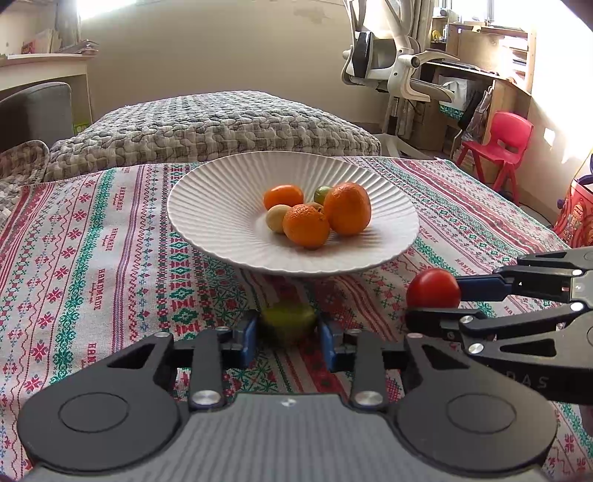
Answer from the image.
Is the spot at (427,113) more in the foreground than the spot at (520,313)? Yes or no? no
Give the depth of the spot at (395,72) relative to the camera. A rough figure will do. 940 mm
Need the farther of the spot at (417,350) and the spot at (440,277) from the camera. the spot at (440,277)
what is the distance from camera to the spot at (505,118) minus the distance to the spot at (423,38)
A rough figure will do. -324 mm
